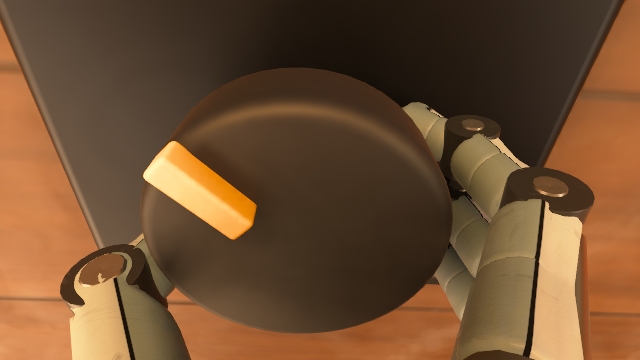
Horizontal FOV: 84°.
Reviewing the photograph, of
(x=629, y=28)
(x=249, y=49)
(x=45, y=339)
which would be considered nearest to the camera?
(x=249, y=49)

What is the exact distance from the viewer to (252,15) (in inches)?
3.85

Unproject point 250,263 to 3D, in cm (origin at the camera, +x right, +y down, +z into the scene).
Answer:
(-1.5, 1.9, 7.9)

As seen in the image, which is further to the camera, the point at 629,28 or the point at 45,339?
the point at 45,339

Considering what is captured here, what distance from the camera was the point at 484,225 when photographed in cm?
8.8

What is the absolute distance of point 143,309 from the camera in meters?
0.072

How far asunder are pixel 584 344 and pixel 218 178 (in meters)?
0.062

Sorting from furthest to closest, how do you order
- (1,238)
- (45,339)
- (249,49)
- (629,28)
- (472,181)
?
(45,339) → (1,238) → (629,28) → (249,49) → (472,181)

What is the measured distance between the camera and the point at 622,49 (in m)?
0.130

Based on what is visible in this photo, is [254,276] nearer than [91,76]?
Yes

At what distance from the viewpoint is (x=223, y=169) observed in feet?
0.212

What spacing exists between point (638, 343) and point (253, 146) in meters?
0.313

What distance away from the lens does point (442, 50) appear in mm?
103

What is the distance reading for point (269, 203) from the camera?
0.069m

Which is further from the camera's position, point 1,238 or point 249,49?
point 1,238

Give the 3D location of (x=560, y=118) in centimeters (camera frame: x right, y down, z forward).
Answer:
(7.9, -2.0, 11.6)

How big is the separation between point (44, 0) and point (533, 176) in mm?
129

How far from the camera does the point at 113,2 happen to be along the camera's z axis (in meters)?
0.096

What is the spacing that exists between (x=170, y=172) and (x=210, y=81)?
5.9 centimetres

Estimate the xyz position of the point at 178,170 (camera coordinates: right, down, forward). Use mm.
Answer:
(-23, -2, 58)

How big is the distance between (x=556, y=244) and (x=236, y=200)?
0.055 meters

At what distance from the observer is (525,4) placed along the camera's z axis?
3.79 inches

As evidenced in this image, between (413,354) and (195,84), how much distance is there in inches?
9.06
